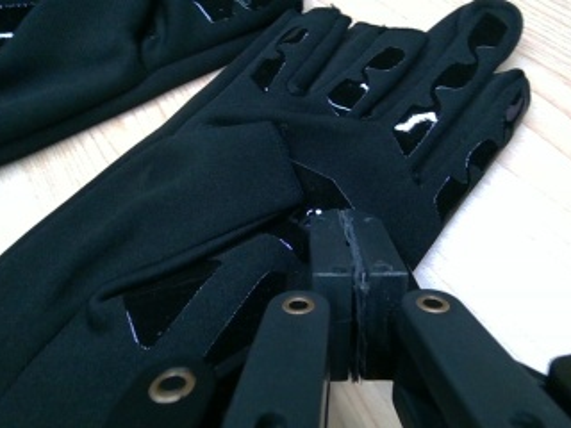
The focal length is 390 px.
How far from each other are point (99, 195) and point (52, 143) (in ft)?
0.175

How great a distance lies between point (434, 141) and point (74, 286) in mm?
105

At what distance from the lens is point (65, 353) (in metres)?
0.091

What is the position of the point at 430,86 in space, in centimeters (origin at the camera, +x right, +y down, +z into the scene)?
(4.8, -4.2, 12.5)

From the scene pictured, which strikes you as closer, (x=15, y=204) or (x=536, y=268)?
(x=536, y=268)

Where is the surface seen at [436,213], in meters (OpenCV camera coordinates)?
(0.041, 0.000, 0.102)

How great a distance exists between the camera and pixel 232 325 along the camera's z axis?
0.086m

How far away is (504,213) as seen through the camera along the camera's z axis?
11.6 cm

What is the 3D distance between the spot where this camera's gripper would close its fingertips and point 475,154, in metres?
0.049

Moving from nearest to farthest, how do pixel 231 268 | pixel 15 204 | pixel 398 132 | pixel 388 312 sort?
pixel 388 312, pixel 231 268, pixel 398 132, pixel 15 204

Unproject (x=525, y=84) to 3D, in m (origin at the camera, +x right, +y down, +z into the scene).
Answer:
(0.084, -0.045, 0.129)

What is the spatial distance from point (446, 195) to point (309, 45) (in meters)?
0.081

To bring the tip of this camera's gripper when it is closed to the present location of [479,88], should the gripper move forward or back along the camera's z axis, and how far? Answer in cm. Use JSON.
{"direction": "forward", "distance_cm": 2.0}

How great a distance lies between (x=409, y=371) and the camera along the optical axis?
6.6 cm

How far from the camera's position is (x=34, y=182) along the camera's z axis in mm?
147

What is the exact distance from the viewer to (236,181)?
10.6cm

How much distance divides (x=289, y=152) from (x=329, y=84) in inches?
1.36

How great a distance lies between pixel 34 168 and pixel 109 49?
5.5cm

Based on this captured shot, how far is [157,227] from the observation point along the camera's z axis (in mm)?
102

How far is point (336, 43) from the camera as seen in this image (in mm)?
149

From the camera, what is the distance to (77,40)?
0.517ft

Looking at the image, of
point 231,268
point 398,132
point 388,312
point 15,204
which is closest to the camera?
point 388,312

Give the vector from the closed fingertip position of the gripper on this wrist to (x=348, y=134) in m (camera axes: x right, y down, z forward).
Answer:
(0.003, -0.030, 0.004)

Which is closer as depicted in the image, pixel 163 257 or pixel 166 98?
pixel 163 257

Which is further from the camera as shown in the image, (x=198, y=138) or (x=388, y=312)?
(x=198, y=138)

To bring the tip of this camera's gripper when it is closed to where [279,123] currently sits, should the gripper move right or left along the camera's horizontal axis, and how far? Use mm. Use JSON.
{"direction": "left", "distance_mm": 18}

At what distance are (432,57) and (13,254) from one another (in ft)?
0.476
